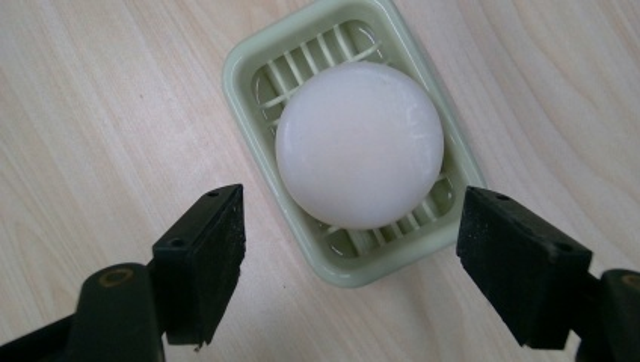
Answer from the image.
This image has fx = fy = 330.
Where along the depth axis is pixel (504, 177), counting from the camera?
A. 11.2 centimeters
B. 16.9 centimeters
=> B. 16.9 centimeters
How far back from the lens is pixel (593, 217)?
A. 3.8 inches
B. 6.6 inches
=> B. 6.6 inches
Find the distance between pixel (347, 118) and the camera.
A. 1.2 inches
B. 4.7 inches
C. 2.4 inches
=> B. 4.7 inches
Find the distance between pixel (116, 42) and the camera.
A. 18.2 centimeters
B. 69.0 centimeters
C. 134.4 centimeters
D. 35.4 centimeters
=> A. 18.2 centimeters
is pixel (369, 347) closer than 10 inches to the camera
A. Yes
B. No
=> A. Yes
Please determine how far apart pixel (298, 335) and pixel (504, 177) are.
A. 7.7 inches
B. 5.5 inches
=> B. 5.5 inches
